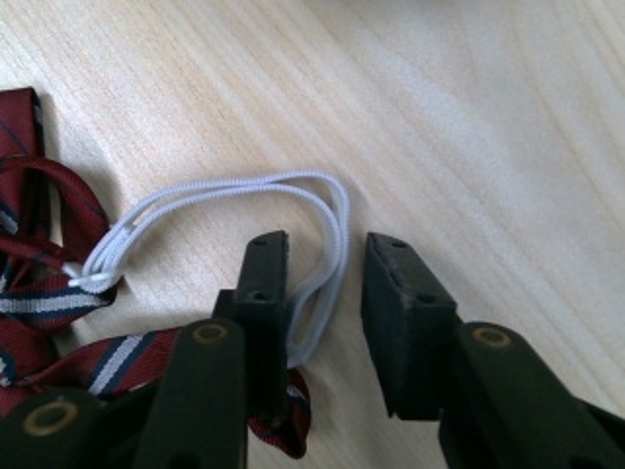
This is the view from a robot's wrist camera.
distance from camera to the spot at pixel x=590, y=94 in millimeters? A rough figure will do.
About 113 millimeters

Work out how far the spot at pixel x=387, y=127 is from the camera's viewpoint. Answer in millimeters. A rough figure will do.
About 111 millimeters

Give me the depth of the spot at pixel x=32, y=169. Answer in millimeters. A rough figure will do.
About 104 millimeters

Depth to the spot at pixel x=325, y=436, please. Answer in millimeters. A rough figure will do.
About 116 millimeters

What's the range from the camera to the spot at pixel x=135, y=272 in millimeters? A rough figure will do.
About 111 millimeters

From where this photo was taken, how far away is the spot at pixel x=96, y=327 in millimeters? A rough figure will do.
About 111 millimeters

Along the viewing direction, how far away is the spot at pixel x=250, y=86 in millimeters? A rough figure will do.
About 109 millimeters

